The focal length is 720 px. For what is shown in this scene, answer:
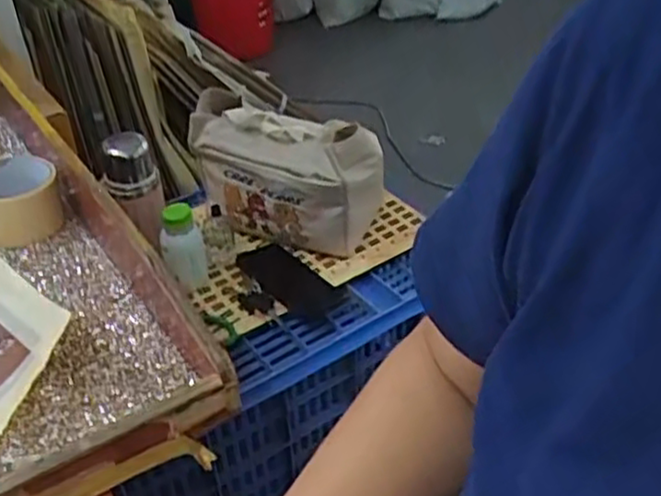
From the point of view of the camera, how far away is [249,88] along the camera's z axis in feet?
5.68

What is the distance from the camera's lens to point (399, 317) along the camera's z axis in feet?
3.28

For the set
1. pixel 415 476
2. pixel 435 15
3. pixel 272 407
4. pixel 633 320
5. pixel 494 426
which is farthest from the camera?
pixel 435 15

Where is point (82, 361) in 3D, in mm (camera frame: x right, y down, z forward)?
(-186, 85, 529)

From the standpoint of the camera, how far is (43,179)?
0.65 metres

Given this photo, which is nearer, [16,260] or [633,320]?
[633,320]

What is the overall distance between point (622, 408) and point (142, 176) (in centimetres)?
87.4

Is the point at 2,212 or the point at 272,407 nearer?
the point at 2,212

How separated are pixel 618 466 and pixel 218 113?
0.86 metres

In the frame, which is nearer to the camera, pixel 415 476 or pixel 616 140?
pixel 616 140

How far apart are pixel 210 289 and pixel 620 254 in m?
0.84

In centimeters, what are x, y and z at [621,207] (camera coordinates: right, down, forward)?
(9.7, -1.3, 24.5)

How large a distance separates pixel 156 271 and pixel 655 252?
369 mm

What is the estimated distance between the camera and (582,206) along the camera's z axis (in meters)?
0.26

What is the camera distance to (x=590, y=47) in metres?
0.27

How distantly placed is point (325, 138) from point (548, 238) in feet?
2.57

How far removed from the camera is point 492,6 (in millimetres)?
2776

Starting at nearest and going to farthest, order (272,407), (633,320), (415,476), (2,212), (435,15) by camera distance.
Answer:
1. (633,320)
2. (415,476)
3. (2,212)
4. (272,407)
5. (435,15)

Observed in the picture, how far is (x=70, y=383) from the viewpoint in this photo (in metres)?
0.51

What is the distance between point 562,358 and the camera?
25.9 cm

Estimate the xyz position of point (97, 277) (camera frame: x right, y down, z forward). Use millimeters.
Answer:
(-202, 26, 614)

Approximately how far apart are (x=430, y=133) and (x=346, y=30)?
1.999 feet

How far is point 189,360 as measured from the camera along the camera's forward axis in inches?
21.23
